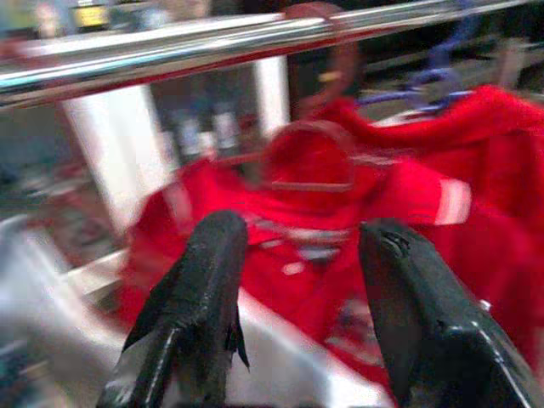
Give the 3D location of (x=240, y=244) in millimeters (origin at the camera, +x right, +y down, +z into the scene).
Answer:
(-9, 10, 86)

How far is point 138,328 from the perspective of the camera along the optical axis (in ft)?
0.204

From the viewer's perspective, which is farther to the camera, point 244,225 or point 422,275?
point 244,225

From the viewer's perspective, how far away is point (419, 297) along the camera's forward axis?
6.5 centimetres

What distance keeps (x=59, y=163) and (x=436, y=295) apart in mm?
935

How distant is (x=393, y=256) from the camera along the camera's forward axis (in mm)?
75

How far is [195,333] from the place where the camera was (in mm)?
61

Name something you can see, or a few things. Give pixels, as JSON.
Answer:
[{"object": "red hanger", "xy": [337, 52]}]

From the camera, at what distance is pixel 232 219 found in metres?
0.089

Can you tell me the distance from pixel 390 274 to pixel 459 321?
0.019 meters

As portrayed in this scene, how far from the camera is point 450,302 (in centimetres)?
6.3

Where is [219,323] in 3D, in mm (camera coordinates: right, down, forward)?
(-11, 23, 67)

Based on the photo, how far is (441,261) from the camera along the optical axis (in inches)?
2.83

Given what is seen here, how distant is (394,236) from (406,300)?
1.7cm

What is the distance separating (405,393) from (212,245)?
0.167ft

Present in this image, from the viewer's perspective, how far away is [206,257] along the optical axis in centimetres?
7.2
